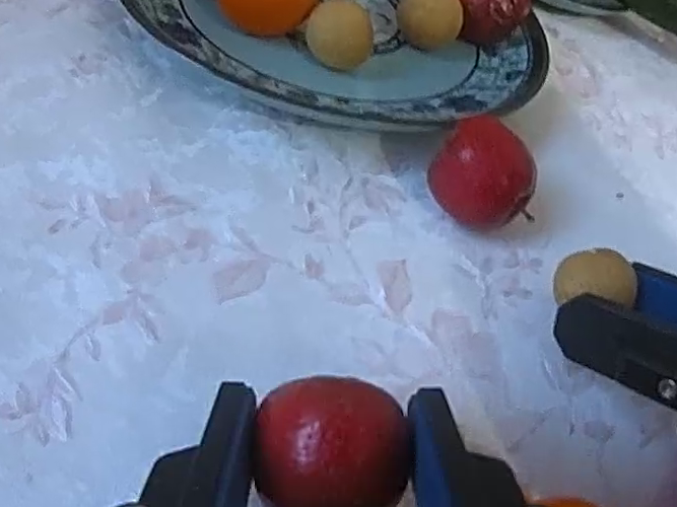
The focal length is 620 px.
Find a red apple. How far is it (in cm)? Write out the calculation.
Position in the image: (331, 437)
Edge pixels: (257, 411), (400, 499)
Apparent size = sqrt((400 - 257)**2 + (499 - 411)**2) = 168 px
Real size ~ 3.0 cm
Distance = focal length * real size / apparent size = 620 * 3.0 / 168 = 11.1 cm
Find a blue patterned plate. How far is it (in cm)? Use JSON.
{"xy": [404, 89], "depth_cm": 21.3}
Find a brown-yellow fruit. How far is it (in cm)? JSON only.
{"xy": [427, 16], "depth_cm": 21.8}
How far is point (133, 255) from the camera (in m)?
0.153
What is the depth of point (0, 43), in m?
0.186
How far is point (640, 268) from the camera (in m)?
0.167
